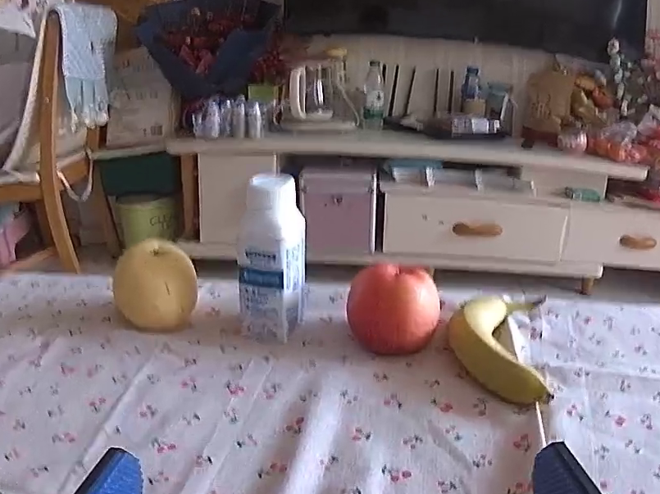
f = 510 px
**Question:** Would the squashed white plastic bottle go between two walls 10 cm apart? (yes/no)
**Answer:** Yes

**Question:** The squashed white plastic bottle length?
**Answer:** 14.0 cm

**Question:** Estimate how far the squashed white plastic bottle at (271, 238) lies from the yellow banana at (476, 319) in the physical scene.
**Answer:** 17.8 cm

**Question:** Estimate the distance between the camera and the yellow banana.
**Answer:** 40.6 cm

